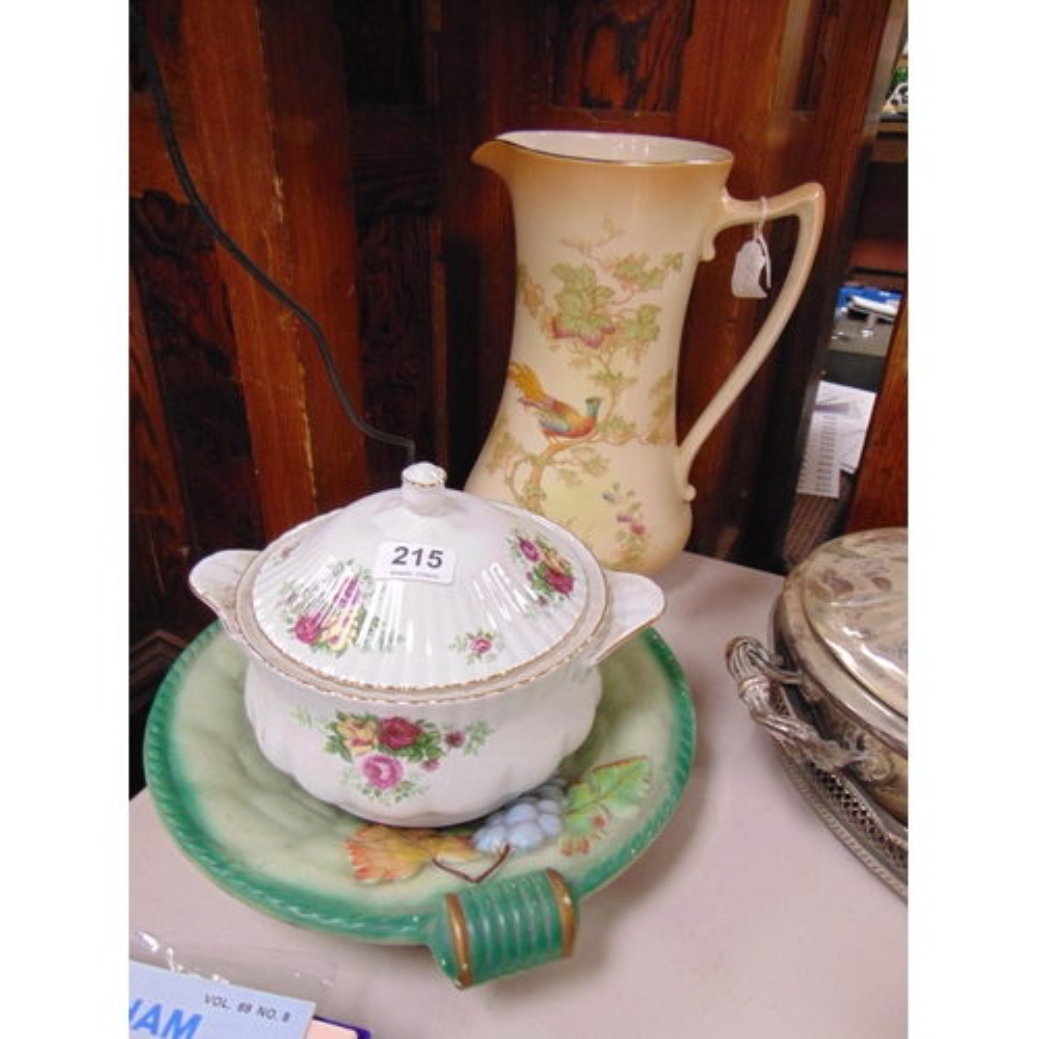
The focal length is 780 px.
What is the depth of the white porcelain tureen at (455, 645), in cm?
40.8
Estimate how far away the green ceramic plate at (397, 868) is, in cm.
41.8
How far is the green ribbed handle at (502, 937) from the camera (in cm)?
35.0
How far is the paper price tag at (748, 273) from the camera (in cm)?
57.5
